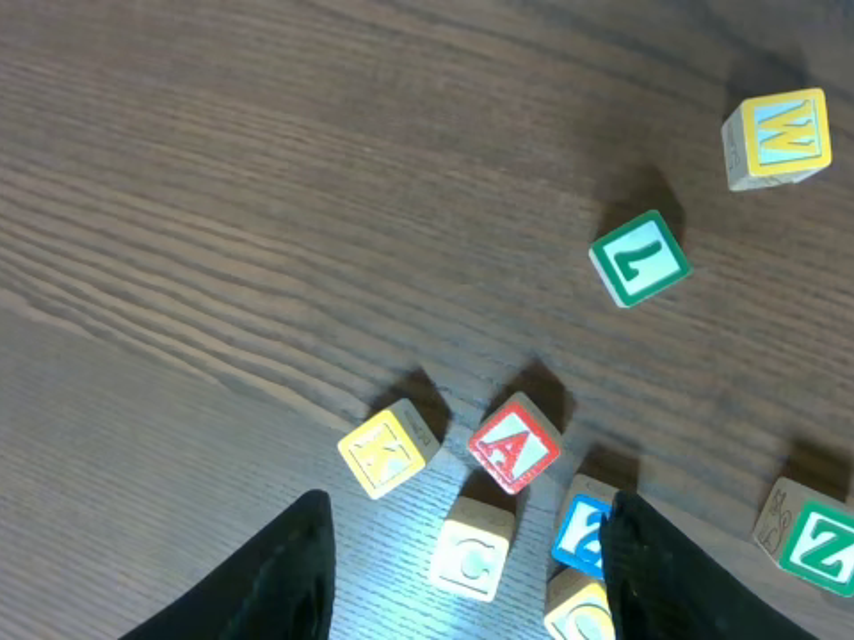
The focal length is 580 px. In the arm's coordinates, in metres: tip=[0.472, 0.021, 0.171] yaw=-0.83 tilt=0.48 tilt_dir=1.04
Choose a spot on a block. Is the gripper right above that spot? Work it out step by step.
Block: at (817, 539)
Where the gripper would land: (514, 404)
Gap right in the picture ~ 0.118 m
Gap up in the picture ~ -0.049 m
Picture right, in the arm's axes = (cos(yaw), sin(yaw)) = (cos(-0.83), sin(-0.83)) = (0.675, -0.738)
Picture up, in the arm's axes = (-sin(yaw), cos(yaw)) = (0.738, 0.675)
Move = gap right * picture right + gap up * picture up = 0.118 * (0.675, -0.738) + (-0.049) * (0.738, 0.675) = (0.043, -0.120) m
New position = tip + move = (0.472, 0.021) + (0.043, -0.120) = (0.515, -0.099) m
Distance to move = sqrt(0.043**2 + (-0.120)**2) = 0.127 m
Lined up (within 0.02 m)? 0.127 >= 0.02, so no
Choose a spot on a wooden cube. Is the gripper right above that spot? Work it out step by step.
Wooden cube: at (390, 447)
Where the gripper would land: (514, 404)
Gap right in the picture ~ -0.054 m
Gap up in the picture ~ -0.020 m
Picture right, in the arm's axes = (cos(yaw), sin(yaw)) = (cos(-0.83), sin(-0.83)) = (0.675, -0.738)
Picture up, in the arm's axes = (-sin(yaw), cos(yaw)) = (0.738, 0.675)
Move = gap right * picture right + gap up * picture up = -0.054 * (0.675, -0.738) + (-0.020) * (0.738, 0.675) = (-0.051, 0.026) m
New position = tip + move = (0.472, 0.021) + (-0.051, 0.026) = (0.421, 0.047) m
Distance to move = sqrt((-0.051)**2 + 0.026**2) = 0.057 m
Lined up (within 0.02 m)? 0.057 >= 0.02, so no
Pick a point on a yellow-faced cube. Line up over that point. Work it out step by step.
Yellow-faced cube: at (472, 544)
Where the gripper would land: (514, 404)
Gap right in the picture ~ -0.017 m
Gap up in the picture ~ -0.060 m
Picture right, in the arm's axes = (cos(yaw), sin(yaw)) = (cos(-0.83), sin(-0.83)) = (0.675, -0.738)
Picture up, in the arm's axes = (-sin(yaw), cos(yaw)) = (0.738, 0.675)
Move = gap right * picture right + gap up * picture up = -0.017 * (0.675, -0.738) + (-0.060) * (0.738, 0.675) = (-0.056, -0.028) m
New position = tip + move = (0.472, 0.021) + (-0.056, -0.028) = (0.416, -0.007) m
Distance to move = sqrt((-0.056)**2 + (-0.028)**2) = 0.063 m
Already lined up (within 0.02 m)? 0.063 >= 0.02, so no
